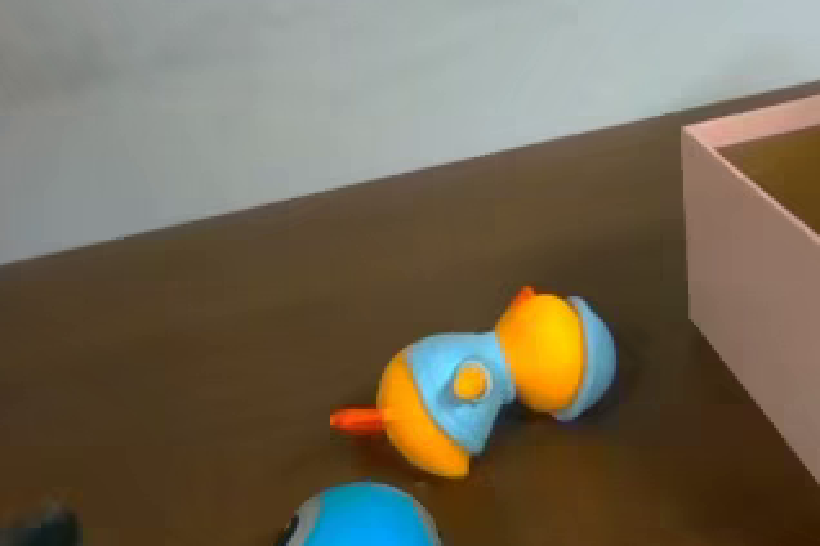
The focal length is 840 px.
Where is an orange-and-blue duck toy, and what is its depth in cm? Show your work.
Pixel: (537, 364)
Endpoints: (387, 436), (602, 324)
Span in pixels = √((602 - 387)² + (436 - 324)²) = 242 px
Real span ≈ 10.0 cm
Depth = focal length · real span / span in pixels = 840 · 10.0 / 242 = 34.7 cm
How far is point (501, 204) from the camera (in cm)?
56.1
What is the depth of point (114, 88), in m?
0.564
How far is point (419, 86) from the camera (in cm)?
60.3
